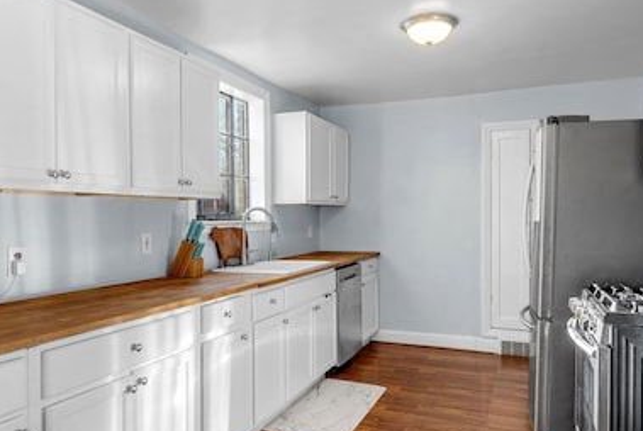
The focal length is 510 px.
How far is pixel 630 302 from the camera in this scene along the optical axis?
6.52ft

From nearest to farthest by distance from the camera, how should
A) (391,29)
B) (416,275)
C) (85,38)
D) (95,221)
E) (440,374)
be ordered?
(85,38) < (95,221) < (391,29) < (440,374) < (416,275)

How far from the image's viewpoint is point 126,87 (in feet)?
7.46

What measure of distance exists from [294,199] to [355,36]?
1.47 meters

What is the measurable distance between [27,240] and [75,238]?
25cm

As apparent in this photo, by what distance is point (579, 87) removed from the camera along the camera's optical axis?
4427 mm

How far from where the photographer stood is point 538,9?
2859mm

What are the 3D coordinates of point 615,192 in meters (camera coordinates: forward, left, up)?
(2.55, -1.44, 0.11)

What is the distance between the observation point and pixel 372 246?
201 inches

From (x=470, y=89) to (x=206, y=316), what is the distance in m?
3.31

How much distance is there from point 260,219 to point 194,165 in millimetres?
1418

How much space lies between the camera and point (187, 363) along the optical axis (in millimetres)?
2183

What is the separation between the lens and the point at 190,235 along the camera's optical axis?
9.78 ft

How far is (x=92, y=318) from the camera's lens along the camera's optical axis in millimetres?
1744

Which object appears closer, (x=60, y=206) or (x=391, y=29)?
(x=60, y=206)

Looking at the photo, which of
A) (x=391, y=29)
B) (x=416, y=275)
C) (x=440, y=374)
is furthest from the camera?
(x=416, y=275)

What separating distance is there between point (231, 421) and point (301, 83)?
284cm

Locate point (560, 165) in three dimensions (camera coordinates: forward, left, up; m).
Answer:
(2.63, -1.21, 0.25)

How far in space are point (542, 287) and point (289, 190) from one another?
2155 millimetres

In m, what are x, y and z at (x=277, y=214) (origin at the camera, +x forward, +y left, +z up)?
(4.35, 0.38, 0.00)

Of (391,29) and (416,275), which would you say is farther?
(416,275)

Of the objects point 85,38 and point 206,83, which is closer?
point 85,38

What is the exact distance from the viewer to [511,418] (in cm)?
316
